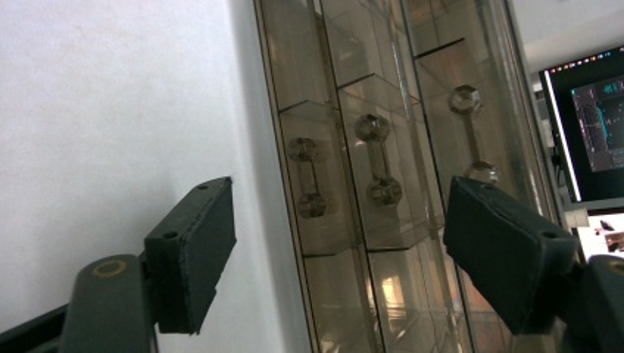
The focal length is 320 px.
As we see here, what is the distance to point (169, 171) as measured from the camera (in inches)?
4.28

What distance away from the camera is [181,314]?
6.4 cm

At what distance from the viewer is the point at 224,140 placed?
5.15 inches

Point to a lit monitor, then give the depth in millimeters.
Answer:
(587,125), 1538 millimeters

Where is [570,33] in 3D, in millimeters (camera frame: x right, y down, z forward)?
(902, -499, 1107)

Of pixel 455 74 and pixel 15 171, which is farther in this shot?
pixel 455 74

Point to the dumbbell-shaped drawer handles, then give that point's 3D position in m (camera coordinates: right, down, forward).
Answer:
[378, 158], at (0.027, -0.007, 0.130)

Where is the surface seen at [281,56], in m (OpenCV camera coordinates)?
(-0.014, -0.058, 0.155)

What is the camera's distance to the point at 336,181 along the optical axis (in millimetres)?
140

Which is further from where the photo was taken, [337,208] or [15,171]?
[337,208]

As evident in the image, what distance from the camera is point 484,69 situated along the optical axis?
106mm

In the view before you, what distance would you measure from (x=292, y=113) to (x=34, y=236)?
10.5 centimetres

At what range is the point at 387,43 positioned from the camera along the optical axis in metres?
0.127

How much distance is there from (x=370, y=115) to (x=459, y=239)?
2.53 inches

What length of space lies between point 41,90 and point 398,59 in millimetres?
115

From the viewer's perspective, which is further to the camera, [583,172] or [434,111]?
[583,172]

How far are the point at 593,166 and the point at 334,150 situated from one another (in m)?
1.959

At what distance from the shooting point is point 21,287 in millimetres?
73

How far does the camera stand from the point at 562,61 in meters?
1.486
